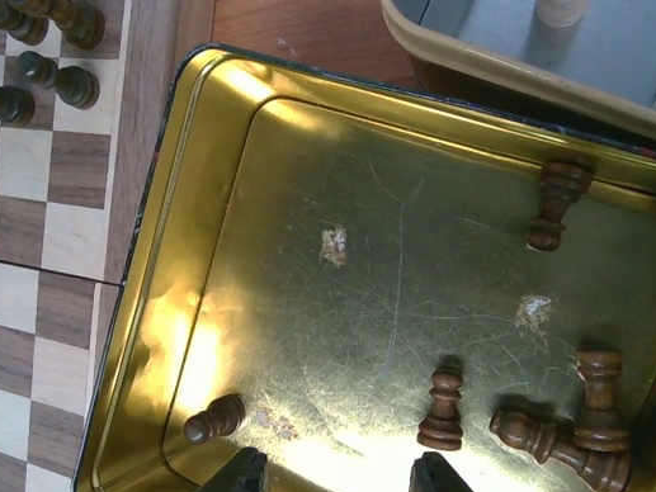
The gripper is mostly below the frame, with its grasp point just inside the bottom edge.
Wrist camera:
the gold tin at [284, 159] forward distance from tips along the approach axis ... 13 centimeters
hand move to the dark brown pawn at [604, 469] ... 8 centimeters right, 4 centimeters down and 4 centimeters forward
tool-frame planar end effector move to the gold tin at [284, 159] ... 2 centimeters left and 3 centimeters up
